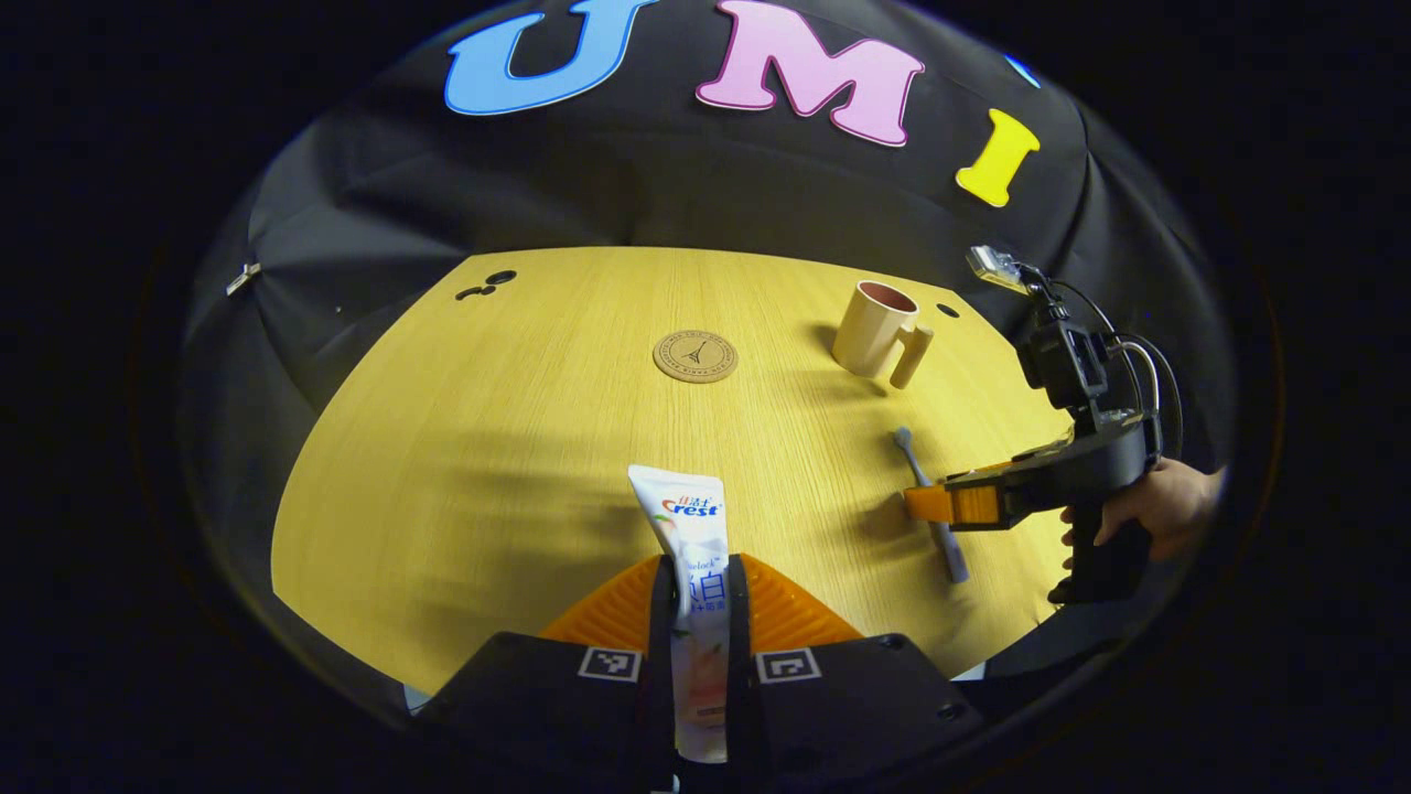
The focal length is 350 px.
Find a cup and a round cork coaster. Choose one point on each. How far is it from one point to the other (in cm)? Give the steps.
Cup: at (876, 330), depth ≈ 34.5 cm
Round cork coaster: at (695, 356), depth ≈ 38.0 cm
Difference across the image ≈ 20.1 cm
Depth difference = 38.0 − 34.5 = 3.5 cm
Total distance = √(difference across the image² + depth difference²) = √(20.1² + 3.5²) = 20.4 cm
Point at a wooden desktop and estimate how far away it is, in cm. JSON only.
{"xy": [496, 441], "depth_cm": 26.6}
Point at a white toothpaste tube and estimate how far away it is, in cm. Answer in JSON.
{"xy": [695, 529], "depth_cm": 13.4}
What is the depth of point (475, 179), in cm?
37.9
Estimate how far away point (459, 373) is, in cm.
31.8
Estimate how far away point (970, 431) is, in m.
0.34
